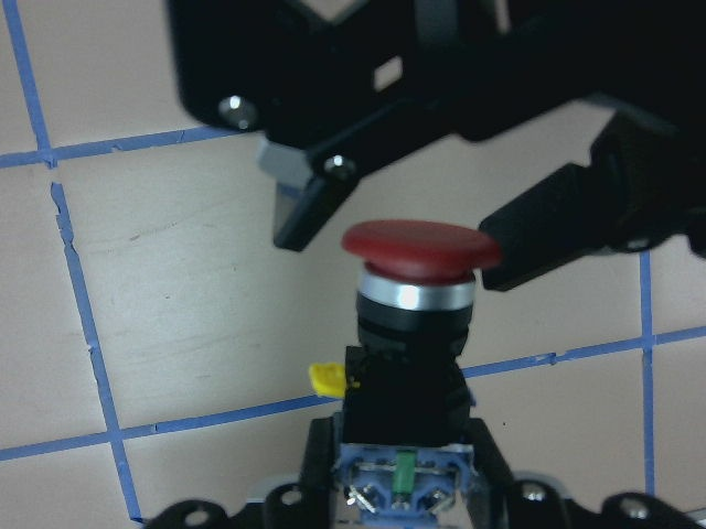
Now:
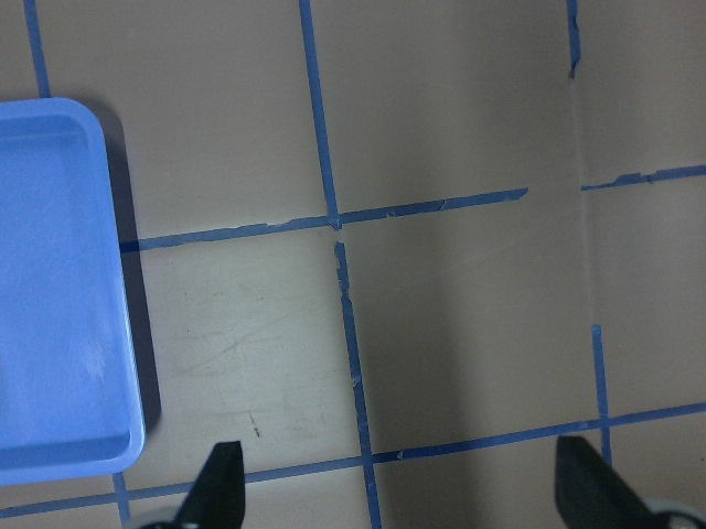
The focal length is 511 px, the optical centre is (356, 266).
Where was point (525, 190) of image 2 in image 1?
hidden
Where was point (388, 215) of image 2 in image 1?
[114, 150]
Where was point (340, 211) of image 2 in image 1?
[53, 144]
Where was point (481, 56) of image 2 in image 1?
out of view
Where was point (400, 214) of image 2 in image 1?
[129, 149]
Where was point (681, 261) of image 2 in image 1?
[470, 205]
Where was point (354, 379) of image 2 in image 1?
[89, 345]
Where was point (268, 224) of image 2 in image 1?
out of view
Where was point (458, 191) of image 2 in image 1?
hidden
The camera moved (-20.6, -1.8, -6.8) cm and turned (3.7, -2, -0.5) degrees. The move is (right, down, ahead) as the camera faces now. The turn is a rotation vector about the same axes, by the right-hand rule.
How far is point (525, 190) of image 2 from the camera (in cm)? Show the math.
Match in image 1: hidden, so can't triangulate
Depth by eye ≈ 48.7 cm
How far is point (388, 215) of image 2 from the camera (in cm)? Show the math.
Match in image 1: (114, 150)
Lens distortion: small
With the camera's turn undone = (114, 150) rotated by (-3.7, 2, 0.5) degrees = (139, 184)
Parallax in x = 139 - 388 = -249 px
Pixels from centre = 139 - 356 = -217 px
Depth = (focal length × move right - pixels from centre × move ahead) / parallax = (511 × (-20.6) - (-217) × (-6.8)) / (-249) = (-10526.6 - 1475.6) / (-249) = -12002.2 / (-249) = 48.2 cm
